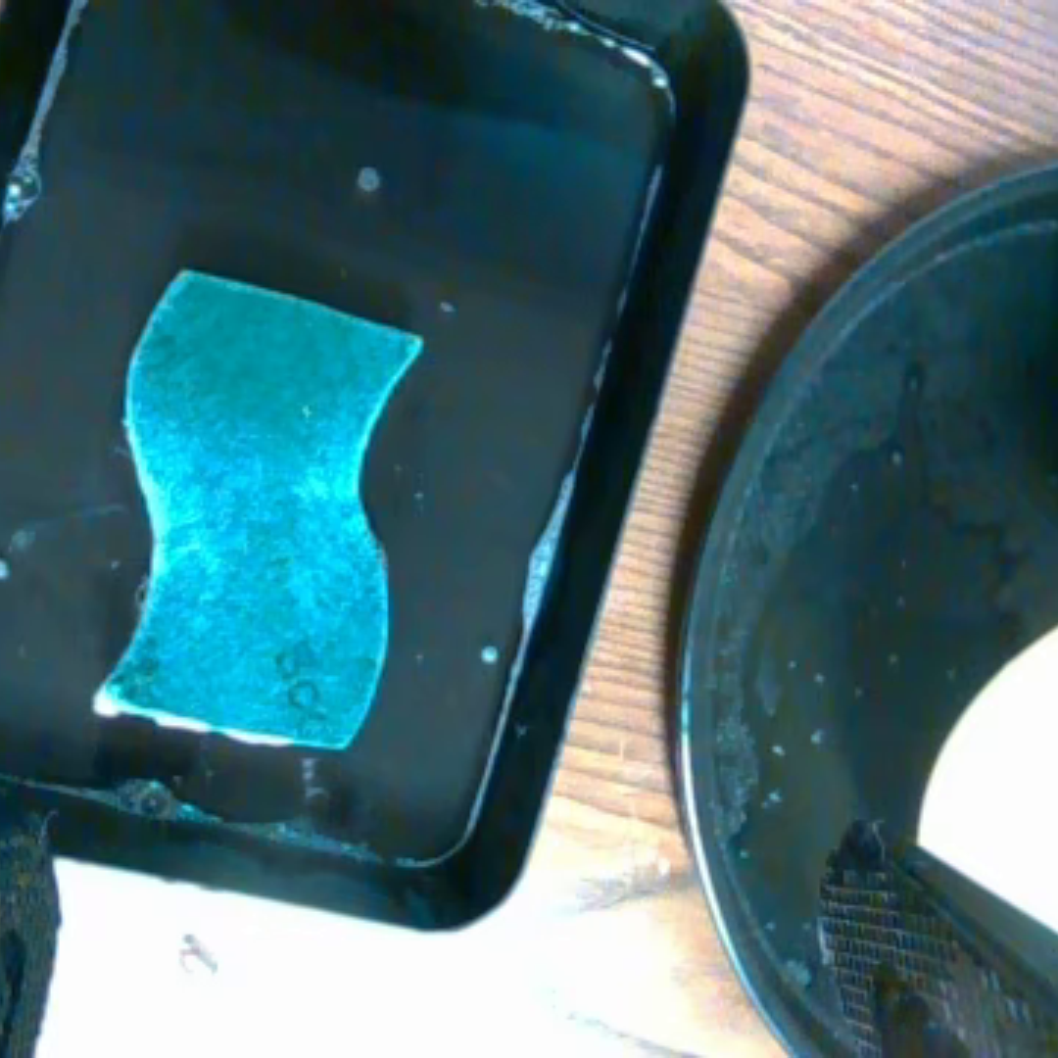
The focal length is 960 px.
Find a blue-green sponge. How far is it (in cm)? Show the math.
Pixel: (254, 515)
Endpoints: (230, 734), (281, 296)
Apparent size = √((281 - 230)² + (734 - 296)²) = 441 px
Real size ≈ 12.4 cm
Distance from the camera = focal length · real size / apparent size = 960 · 12.4 / 441 = 27.0 cm
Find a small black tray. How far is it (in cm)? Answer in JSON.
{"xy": [495, 324], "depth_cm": 28.6}
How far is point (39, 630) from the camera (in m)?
0.257
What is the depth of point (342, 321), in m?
0.274
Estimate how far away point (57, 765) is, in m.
0.259
